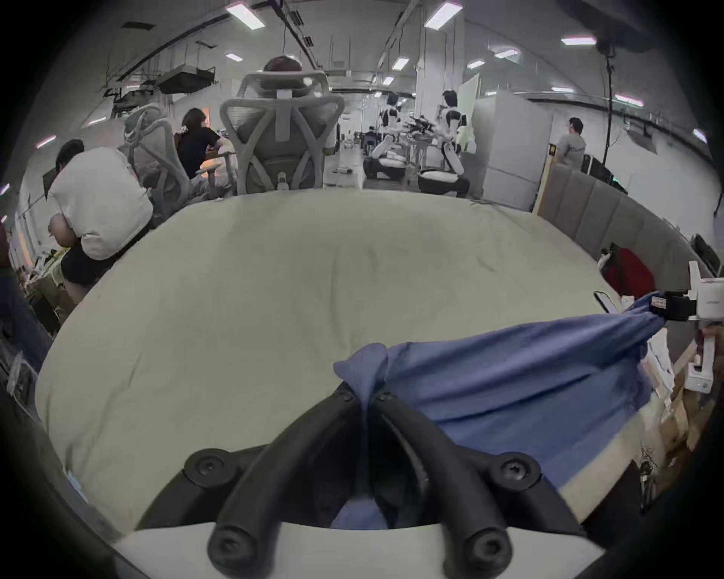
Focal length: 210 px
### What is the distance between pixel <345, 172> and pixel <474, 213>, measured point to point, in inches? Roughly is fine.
143 in

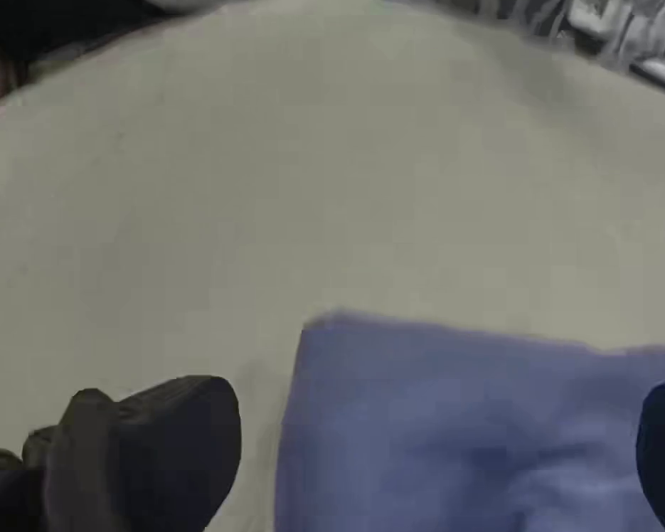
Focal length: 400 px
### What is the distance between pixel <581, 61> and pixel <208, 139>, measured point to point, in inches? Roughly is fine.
37 in

